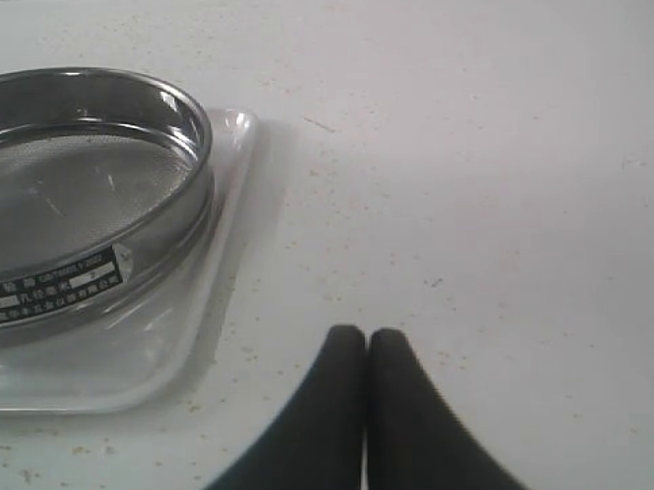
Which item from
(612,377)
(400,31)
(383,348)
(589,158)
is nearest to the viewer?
(383,348)

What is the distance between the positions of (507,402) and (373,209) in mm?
152

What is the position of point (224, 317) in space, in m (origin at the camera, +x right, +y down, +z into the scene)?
(-0.053, 0.038, 0.360)

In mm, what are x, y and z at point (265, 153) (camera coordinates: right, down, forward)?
(-43, -65, 471)

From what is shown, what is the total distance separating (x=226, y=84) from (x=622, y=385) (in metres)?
0.382

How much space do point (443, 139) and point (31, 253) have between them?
0.892ft

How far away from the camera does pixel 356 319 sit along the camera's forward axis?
13.80 inches

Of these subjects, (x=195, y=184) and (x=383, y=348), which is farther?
(x=195, y=184)

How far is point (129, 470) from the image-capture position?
30.1 cm

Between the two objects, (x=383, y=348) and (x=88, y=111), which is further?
(x=88, y=111)

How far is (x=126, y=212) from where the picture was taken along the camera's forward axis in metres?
0.416

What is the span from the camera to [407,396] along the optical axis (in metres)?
0.094

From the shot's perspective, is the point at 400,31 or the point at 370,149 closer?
the point at 370,149

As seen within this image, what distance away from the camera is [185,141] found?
17.66 inches

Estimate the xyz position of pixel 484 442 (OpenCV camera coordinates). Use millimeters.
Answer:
(68, 85, 294)

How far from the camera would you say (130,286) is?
0.361 metres

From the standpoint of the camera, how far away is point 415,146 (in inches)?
18.17

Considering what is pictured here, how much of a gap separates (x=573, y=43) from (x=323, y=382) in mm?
541

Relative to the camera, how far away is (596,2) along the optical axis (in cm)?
61.3

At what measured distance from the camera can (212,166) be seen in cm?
45.6

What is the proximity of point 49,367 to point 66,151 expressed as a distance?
18.1cm

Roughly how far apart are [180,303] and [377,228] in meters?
0.121

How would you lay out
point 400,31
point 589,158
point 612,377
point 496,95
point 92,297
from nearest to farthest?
point 612,377
point 92,297
point 589,158
point 496,95
point 400,31
